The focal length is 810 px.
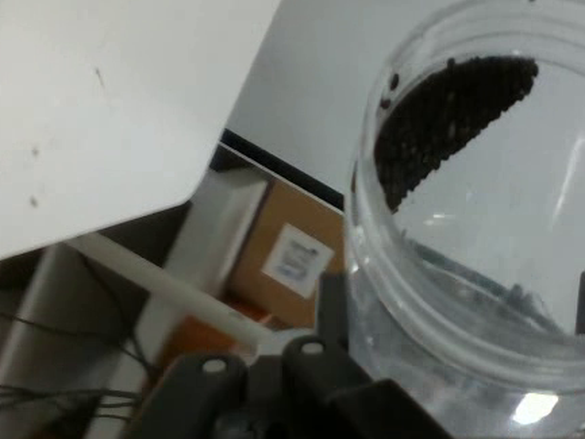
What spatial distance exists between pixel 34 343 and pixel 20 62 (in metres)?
1.01

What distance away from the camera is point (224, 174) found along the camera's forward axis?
1293 millimetres

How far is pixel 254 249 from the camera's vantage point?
1407mm

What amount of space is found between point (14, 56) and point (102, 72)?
0.10 m

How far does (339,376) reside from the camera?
0.439ft

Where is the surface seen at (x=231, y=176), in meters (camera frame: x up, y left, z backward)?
(0.069, 0.097, -1.306)

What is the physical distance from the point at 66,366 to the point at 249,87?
2.371ft

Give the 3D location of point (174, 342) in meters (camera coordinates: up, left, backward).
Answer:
(-0.198, 0.188, -1.328)

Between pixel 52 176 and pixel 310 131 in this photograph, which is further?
pixel 310 131

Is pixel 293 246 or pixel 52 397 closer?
pixel 293 246

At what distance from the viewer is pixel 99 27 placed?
1.836 feet

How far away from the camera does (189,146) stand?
2.603 ft

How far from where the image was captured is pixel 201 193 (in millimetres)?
1270

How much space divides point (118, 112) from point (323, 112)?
19.99 inches

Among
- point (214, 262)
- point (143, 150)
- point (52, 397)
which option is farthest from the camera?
point (52, 397)

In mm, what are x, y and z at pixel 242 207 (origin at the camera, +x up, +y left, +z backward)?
(20, 80, -1320)

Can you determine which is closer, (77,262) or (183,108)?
(183,108)

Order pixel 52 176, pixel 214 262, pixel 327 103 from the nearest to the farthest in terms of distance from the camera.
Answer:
pixel 52 176, pixel 327 103, pixel 214 262

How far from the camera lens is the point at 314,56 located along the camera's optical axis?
1.09 metres

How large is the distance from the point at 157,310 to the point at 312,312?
26.2 centimetres

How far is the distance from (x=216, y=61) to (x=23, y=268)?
3.251ft

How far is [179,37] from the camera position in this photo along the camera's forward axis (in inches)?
26.09

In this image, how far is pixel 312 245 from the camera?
1368mm
